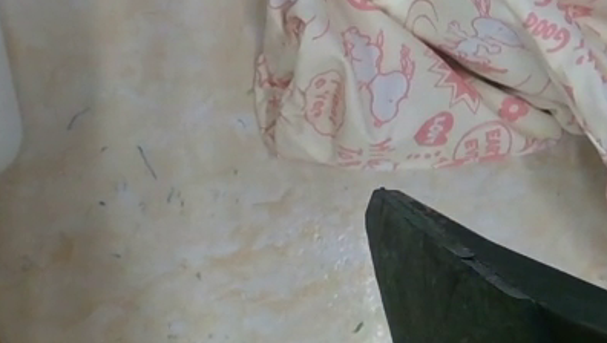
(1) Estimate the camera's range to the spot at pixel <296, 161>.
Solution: The spot at pixel <296, 161> appears at a camera distance of 0.429 m.
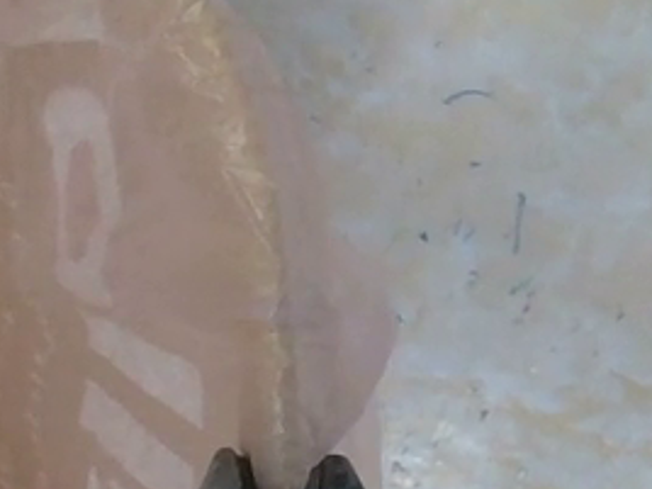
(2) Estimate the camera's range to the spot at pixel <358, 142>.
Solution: The spot at pixel <358, 142> appears at a camera distance of 0.420 m.
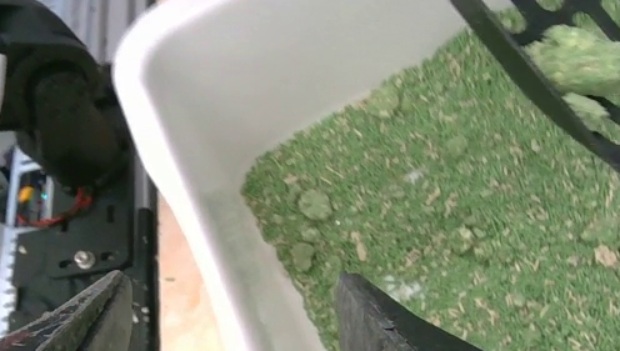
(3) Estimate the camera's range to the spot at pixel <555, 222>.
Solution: The spot at pixel <555, 222> appears at a camera distance of 0.344 m.
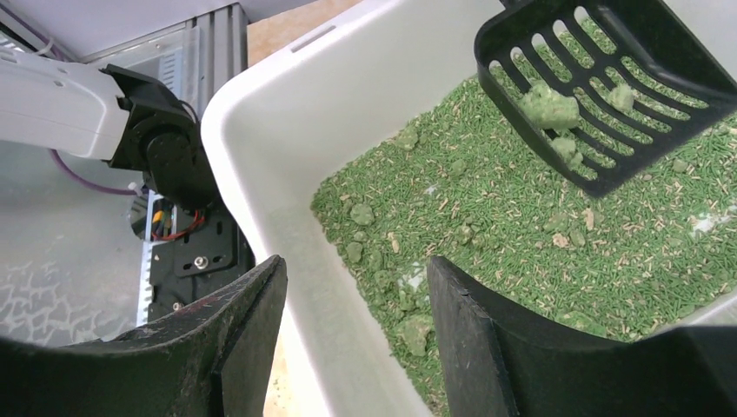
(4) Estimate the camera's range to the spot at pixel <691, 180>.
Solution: The spot at pixel <691, 180> appears at a camera distance of 0.305 m.
